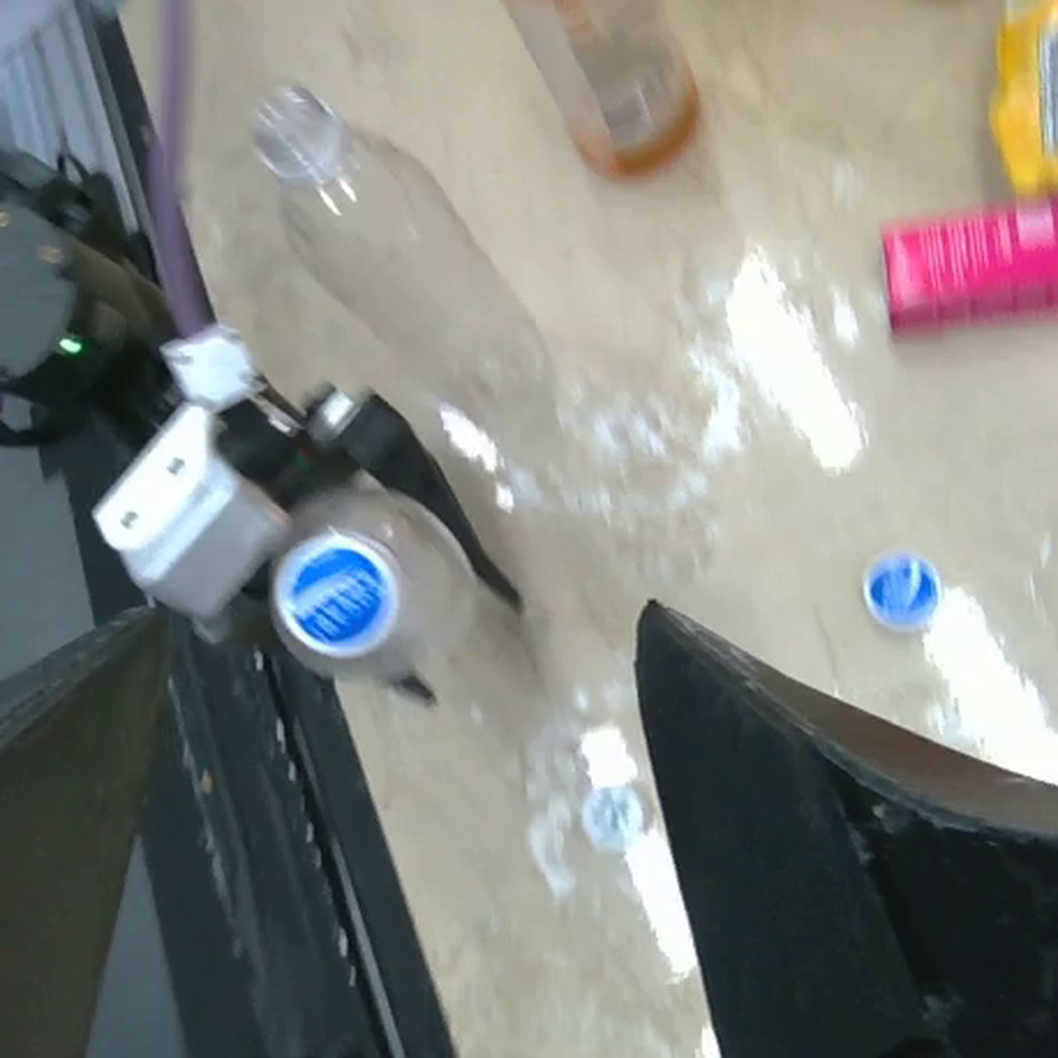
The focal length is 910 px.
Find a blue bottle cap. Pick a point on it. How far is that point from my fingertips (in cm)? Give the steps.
Where the fingertips would meet: pixel (397, 627), depth ~ 14.9 cm
Blue bottle cap: pixel (904, 590), depth ~ 36.8 cm
Forward = object depth - fingertip depth = 36.8 - 14.9 = 21.9 cm
Right of the fingertips ~ 20.4 cm
Down from the fingertips ~ 1.2 cm
Distance = sqrt(forward**2 + right**2 + down**2) = sqrt(21.9**2 + 20.4**2 + 1.2**2) = 30.0 cm
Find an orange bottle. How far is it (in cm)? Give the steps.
Pixel: (585, 8)
Edges: (541, 70), (659, 7)
Size in pixels = sqrt((659 - 541)**2 + (70 - 7)**2) = 134 px
True size ~ 5.5 cm
Depth = focal length * true size / size in pixels = 910 * 5.5 / 134 = 37.4 cm
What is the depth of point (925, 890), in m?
0.066
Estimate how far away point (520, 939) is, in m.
0.421
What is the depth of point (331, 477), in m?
0.294
